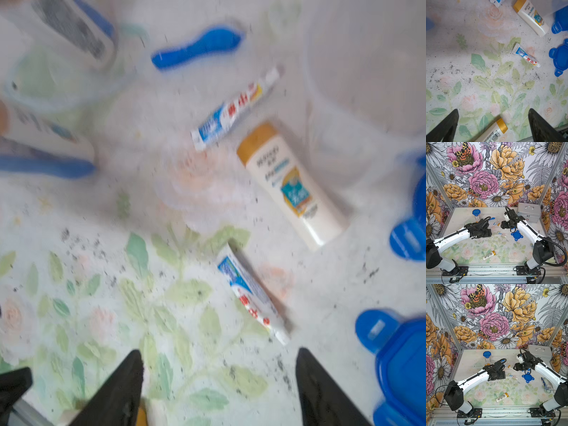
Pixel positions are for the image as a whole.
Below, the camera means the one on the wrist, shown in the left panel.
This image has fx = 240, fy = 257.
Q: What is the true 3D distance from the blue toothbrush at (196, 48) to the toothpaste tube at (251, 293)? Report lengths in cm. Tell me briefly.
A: I'd say 25.2 centimetres.
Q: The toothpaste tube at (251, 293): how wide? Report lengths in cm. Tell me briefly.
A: I'd estimate 2.5 centimetres.
